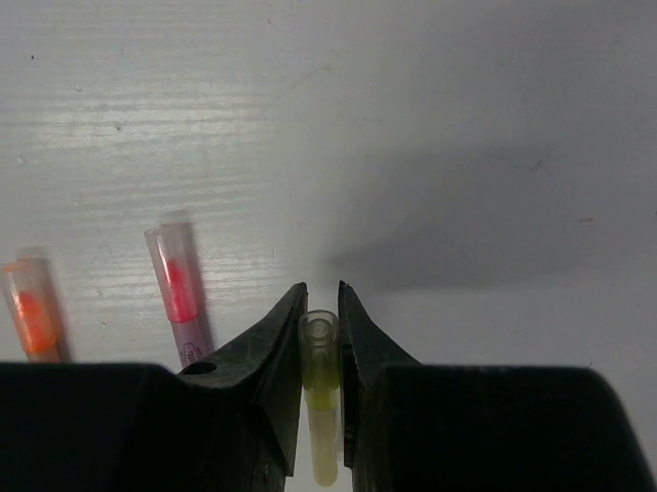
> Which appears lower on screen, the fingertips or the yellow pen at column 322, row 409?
the yellow pen at column 322, row 409
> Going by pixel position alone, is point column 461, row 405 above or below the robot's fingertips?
below
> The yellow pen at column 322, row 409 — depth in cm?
13.5 centimeters
